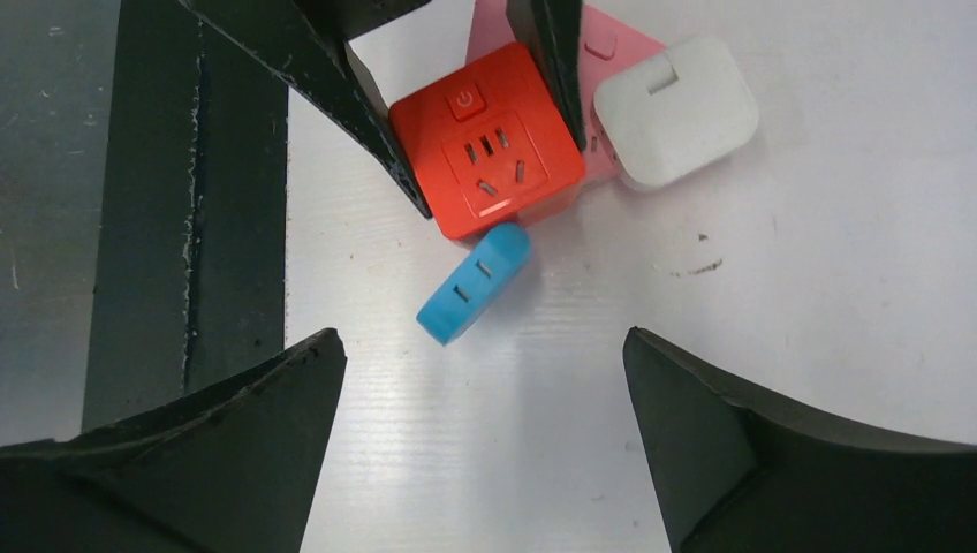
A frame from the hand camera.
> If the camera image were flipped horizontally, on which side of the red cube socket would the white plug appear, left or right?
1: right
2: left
2
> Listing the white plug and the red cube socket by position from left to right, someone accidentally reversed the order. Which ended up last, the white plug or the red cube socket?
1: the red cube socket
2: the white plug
1
